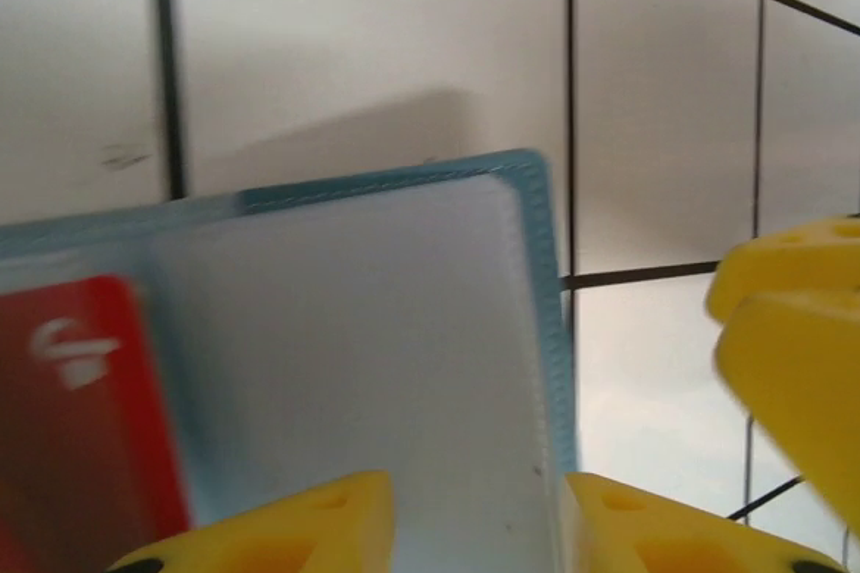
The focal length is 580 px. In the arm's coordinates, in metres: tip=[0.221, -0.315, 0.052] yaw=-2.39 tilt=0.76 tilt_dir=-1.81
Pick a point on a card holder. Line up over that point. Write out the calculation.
Card holder: at (382, 372)
Spot straight below the gripper: (379, 445)
Gap right in the image: about 0.002 m
Gap up in the image: about 0.015 m
Image right, in the arm's axes = (cos(yaw), sin(yaw)) = (cos(-2.39), sin(-2.39)) = (-0.731, -0.683)
Image up, in the arm's axes = (-sin(yaw), cos(yaw)) = (0.683, -0.731)
Move = gap right * image right + gap up * image up = 0.002 * (-0.731, -0.683) + 0.015 * (0.683, -0.731) = (0.009, -0.012) m
Goal = tip + move = (0.221, -0.315) + (0.009, -0.012) = (0.230, -0.327) m
Distance to move = sqrt(0.009^2 + (-0.012)^2) = 0.015 m
Lined up to begin with (within 0.02 m)? 0.015 < 0.02, so yes
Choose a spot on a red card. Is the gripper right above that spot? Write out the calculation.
Red card: at (81, 416)
Spot straight below the gripper: (379, 445)
Gap right in the image: about -0.051 m
Gap up in the image: about 0.016 m
Image right, in the arm's axes = (cos(yaw), sin(yaw)) = (cos(-2.39), sin(-2.39)) = (-0.731, -0.683)
Image up, in the arm's axes = (-sin(yaw), cos(yaw)) = (0.683, -0.731)
Move = gap right * image right + gap up * image up = -0.051 * (-0.731, -0.683) + 0.016 * (0.683, -0.731) = (0.048, 0.023) m
Goal = tip + move = (0.221, -0.315) + (0.048, 0.023) = (0.269, -0.292) m
Distance to move = sqrt(0.048^2 + 0.023^2) = 0.053 m
Lined up (within 0.02 m)? 0.053 >= 0.02, so no
